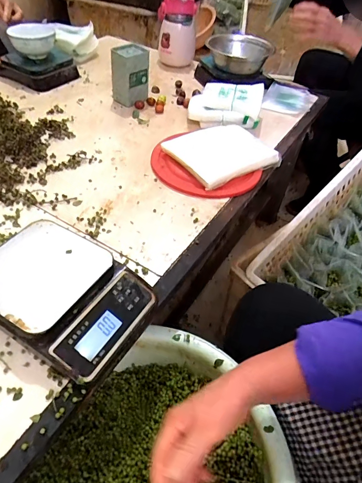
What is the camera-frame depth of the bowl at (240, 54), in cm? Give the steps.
Opposite edges: (206, 45), (274, 49)
True span across the line of sight ~ 19.6 cm
Span in pixels = sqrt((274 - 206)**2 + (49 - 45)**2) = 68 px
Focal length ~ 340 px
Distance from the camera = focal length * true span / span in pixels = 340 * 19.6 / 68 = 98.0 cm
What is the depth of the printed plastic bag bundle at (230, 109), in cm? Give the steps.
Opposite edges: (189, 99), (261, 107)
True span across the line of sight ~ 17.6 cm
Span in pixels = sqrt((261 - 189)**2 + (107 - 99)**2) = 72 px
Distance from the camera = focal length * true span / span in pixels = 340 * 17.6 / 72 = 83.1 cm
